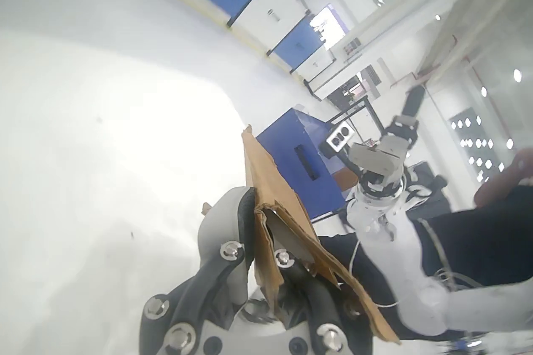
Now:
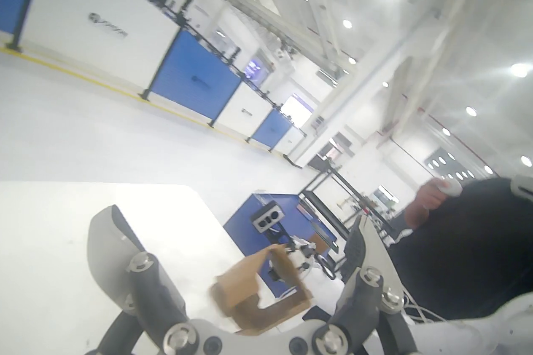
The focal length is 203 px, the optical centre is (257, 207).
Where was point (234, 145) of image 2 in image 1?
[252, 56]
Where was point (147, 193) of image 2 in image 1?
[176, 81]
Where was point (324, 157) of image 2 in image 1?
[346, 92]
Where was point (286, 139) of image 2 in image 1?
[312, 61]
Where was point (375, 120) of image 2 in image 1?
[413, 58]
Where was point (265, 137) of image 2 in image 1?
[288, 54]
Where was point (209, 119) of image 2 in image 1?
[227, 16]
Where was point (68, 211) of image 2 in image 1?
[90, 81]
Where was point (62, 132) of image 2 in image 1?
[58, 7]
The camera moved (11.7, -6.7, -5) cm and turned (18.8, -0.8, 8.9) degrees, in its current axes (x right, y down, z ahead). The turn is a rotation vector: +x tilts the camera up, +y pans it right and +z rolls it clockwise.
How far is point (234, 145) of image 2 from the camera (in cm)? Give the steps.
In image 1: (252, 56)
Lens distortion: small
Corrected for the turn = (252, 56) rotated by (-18.8, 0.8, -8.9) degrees = (240, 143)
Shift in x = 240 - 234 = 6 px, too small to triangulate
Estimated depth ≈ 425.0 cm
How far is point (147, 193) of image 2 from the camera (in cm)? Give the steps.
In image 1: (176, 81)
Lens distortion: small
Corrected for the turn = (176, 81) rotated by (-18.8, 0.8, -8.9) degrees = (177, 172)
Shift in x = 177 - 147 = 30 px
Pixels from centre = 177 - 257 = -80 px
Depth = (focal length * move right - pixels from centre * move ahead) / shift = (203 * 11.7 - (-80) * (-5)) / 30 = (2375.1 - 400) / 30 = 1975.1 / 30 = 65.8 cm
